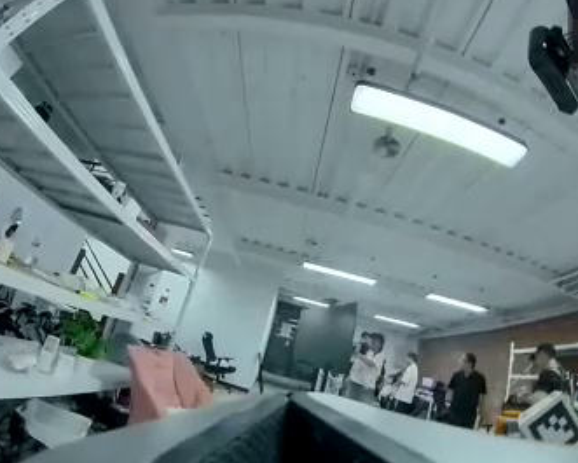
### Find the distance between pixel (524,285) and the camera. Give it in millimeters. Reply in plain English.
Pixel (524,285) sits 3350 millimeters from the camera.

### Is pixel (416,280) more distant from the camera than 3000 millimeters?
Yes

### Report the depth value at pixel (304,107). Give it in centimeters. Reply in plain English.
Relative to the camera, pixel (304,107) sits at a depth of 206.9 centimeters.

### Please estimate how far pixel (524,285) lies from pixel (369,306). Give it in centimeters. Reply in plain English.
Taking depth into account, pixel (524,285) and pixel (369,306) are 280.0 centimeters apart.

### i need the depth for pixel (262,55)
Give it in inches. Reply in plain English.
The camera sees pixel (262,55) at a depth of 68.0 inches.

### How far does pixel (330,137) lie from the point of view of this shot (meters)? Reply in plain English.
Pixel (330,137) has a depth from the camera of 2.278 meters.

